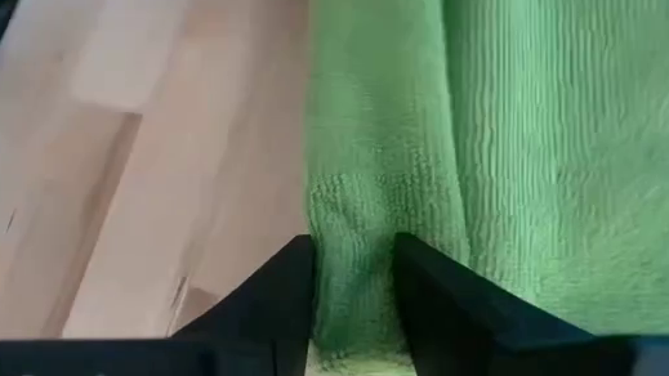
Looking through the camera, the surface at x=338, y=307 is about 9.8 cm away.
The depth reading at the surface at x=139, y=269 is 13.6 cm.
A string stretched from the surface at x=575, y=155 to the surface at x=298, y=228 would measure 8.2 cm.
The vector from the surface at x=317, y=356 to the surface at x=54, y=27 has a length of 16.5 cm.
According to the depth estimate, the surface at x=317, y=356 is 9.7 cm from the camera.
